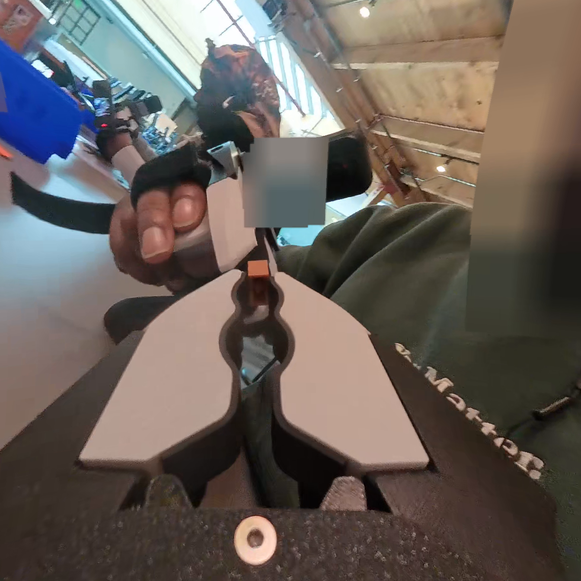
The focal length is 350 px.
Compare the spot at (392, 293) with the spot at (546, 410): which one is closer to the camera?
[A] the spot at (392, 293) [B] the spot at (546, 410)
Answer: [B]
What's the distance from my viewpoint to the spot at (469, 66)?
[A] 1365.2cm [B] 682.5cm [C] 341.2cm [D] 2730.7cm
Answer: [C]
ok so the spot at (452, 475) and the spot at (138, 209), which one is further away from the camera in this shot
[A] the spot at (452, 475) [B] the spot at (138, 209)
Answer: [B]
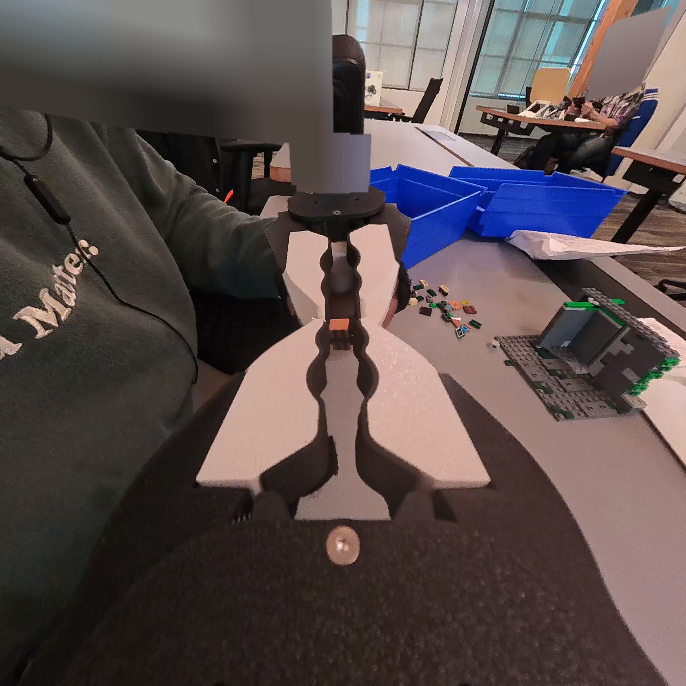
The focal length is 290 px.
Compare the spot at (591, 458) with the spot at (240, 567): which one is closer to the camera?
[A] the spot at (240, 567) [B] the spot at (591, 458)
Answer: [A]
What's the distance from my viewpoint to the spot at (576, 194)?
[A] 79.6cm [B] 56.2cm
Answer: [B]
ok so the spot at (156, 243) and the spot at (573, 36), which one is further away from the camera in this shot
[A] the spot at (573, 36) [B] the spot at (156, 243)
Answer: [A]
